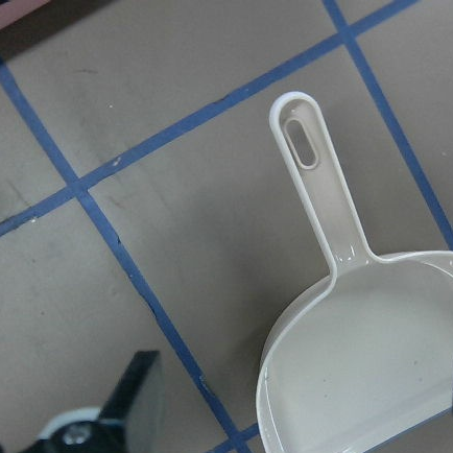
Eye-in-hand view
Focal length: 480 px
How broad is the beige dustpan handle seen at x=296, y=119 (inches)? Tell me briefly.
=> The beige dustpan handle seen at x=296, y=119 is roughly 1.5 in across.
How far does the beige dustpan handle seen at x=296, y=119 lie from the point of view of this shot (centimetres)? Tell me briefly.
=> Measured from the camera, the beige dustpan handle seen at x=296, y=119 is 37.5 cm away.
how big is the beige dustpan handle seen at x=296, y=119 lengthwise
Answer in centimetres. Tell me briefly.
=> Along its longest axis, the beige dustpan handle seen at x=296, y=119 measures 14.7 cm.
